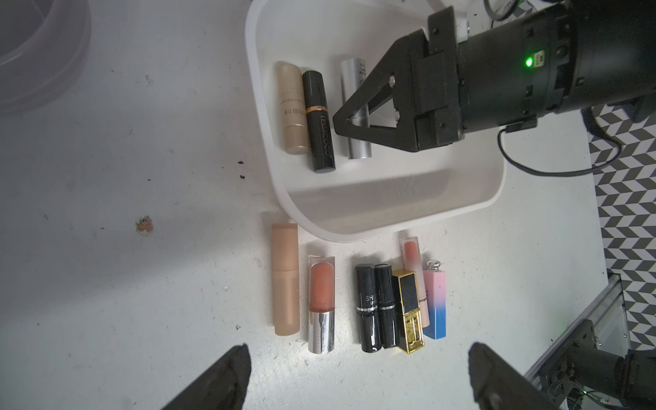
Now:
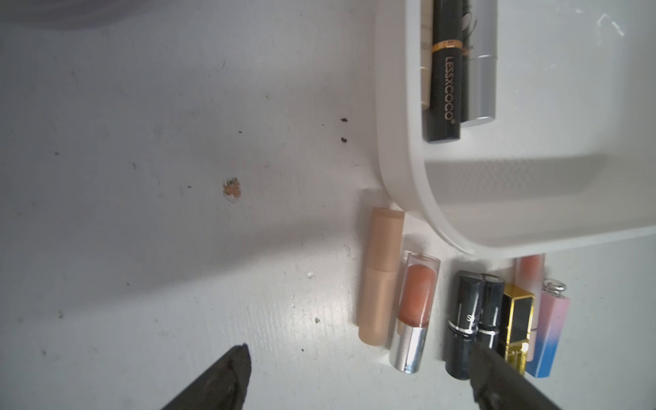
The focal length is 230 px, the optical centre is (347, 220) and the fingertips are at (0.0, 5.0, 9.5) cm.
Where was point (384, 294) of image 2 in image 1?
[290, 290]
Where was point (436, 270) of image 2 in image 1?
[332, 264]
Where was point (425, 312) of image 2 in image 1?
[329, 299]
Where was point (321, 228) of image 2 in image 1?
[231, 247]
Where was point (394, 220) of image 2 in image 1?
[287, 230]
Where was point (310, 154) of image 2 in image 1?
[214, 190]
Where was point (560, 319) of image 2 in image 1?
[442, 288]
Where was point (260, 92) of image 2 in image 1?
[165, 149]
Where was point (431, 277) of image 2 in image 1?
[328, 270]
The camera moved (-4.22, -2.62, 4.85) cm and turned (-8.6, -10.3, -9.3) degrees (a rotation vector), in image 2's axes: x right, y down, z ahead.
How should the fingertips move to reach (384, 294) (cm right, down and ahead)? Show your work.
Same point in image 1: (290, 290)
Lens distortion: small
With the camera's turn undone = (290, 290) rotated by (8.6, 10.3, 9.3) degrees = (326, 246)
Parallax in x = 326 - 384 = -58 px
Pixels from centre = 326 - 347 = -21 px
Depth = (focal length * move right - pixels from centre * move ahead) / parallax = (230 * (-4.22) - (-21) * 4.85) / (-58) = (-970.6 - (-101.85)) / (-58) = -868.75 / (-58) = 15.0 cm
Right of the camera: about 2.3 cm
Down from the camera: about 4.5 cm
Offset = (right, down, depth) - fingertips = (2.3, 4.5, 15.0) - (0.0, 5.0, 9.5) = (2.3, -0.5, 5.5) cm
Between the fingers? no
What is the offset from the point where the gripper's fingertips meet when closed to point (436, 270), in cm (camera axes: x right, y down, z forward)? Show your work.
Same point in image 1: (332, 264)
Lens distortion: small
With the camera's turn undone = (332, 264) rotated by (8.6, 10.3, 9.3) degrees = (369, 229)
Parallax in x = 369 - 436 = -67 px
Pixels from centre = 369 - 347 = 22 px
Depth = (focal length * move right - pixels from centre * move ahead) / parallax = (230 * (-4.22) - 22 * 4.85) / (-67) = (-970.6 - 106.7) / (-67) = -1077.3 / (-67) = 16.1 cm
Right of the camera: about 6.2 cm
Down from the camera: about 3.2 cm
Offset = (right, down, depth) - fingertips = (6.2, 3.2, 16.1) - (0.0, 5.0, 9.5) = (6.2, -1.8, 6.6) cm
Between the fingers? no
